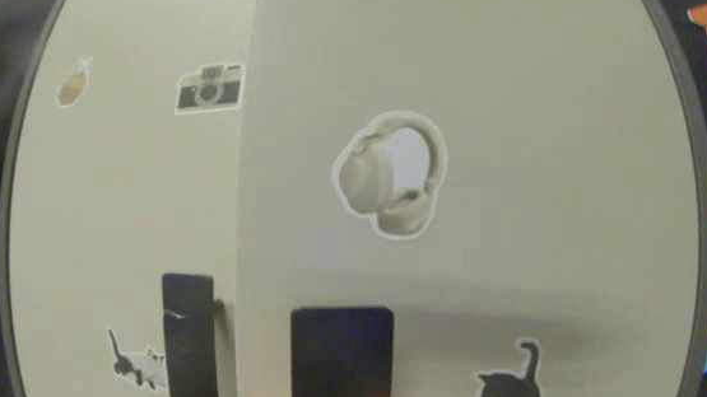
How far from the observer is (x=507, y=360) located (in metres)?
0.15

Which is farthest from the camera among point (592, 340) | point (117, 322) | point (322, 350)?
point (117, 322)

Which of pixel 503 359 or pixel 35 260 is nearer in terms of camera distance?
pixel 503 359

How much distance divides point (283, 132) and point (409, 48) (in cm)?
7.3

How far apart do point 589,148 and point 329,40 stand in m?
0.13

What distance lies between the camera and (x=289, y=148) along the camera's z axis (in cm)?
17.0

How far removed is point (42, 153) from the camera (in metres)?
0.26

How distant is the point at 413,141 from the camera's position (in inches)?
6.68

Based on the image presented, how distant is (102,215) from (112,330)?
0.302 ft

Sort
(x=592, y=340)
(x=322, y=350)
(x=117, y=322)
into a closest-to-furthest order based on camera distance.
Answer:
(x=322, y=350) → (x=592, y=340) → (x=117, y=322)

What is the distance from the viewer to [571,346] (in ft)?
0.50

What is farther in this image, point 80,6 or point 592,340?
point 80,6

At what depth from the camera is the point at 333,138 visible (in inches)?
6.73

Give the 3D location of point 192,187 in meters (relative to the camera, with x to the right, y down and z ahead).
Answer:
(-0.101, -0.010, 0.245)

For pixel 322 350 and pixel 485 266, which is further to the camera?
pixel 485 266

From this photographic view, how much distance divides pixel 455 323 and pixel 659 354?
11.8 centimetres

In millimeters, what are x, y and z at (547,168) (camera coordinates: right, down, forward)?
(85, -17, 166)

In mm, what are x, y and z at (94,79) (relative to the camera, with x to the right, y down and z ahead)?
(-202, -115, 265)

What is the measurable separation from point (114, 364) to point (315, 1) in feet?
0.95

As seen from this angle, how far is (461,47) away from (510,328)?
0.14 meters

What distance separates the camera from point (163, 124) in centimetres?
25.4

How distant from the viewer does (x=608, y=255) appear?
15.9 cm

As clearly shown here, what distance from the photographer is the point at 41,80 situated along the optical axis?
270mm
